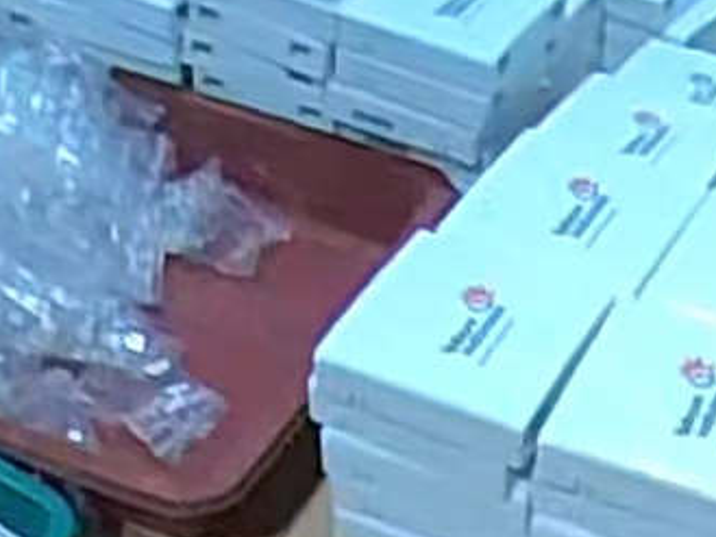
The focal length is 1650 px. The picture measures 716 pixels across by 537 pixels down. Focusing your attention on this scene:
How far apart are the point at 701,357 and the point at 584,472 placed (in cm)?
6.3

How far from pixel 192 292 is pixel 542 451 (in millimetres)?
270

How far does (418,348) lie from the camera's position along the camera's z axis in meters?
0.595

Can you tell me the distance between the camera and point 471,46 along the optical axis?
74.8cm

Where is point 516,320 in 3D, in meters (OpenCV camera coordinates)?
(0.058, 0.019, 0.602)

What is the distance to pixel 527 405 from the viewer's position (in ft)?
1.893

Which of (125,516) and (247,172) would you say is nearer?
(125,516)

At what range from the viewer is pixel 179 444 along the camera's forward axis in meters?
0.713

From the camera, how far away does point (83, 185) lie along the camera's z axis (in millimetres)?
787

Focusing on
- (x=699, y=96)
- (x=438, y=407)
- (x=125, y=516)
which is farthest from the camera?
(x=699, y=96)

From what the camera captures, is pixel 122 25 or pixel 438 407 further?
pixel 122 25

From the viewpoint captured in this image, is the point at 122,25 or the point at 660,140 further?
the point at 122,25

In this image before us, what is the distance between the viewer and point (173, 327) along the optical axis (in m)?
0.792

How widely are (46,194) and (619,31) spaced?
0.305 metres

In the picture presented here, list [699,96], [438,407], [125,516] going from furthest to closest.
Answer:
[699,96] > [125,516] > [438,407]

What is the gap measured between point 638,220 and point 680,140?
0.089 meters

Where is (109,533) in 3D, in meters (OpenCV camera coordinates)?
(-0.099, 0.106, 0.666)

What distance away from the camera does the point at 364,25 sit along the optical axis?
76.7cm

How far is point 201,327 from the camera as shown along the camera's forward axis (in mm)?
795

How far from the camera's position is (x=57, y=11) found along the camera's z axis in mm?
850

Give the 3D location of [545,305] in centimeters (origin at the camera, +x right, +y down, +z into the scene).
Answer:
(7.0, 1.4, 61.3)

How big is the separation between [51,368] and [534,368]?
0.245 metres

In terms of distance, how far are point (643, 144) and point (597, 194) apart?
78 millimetres
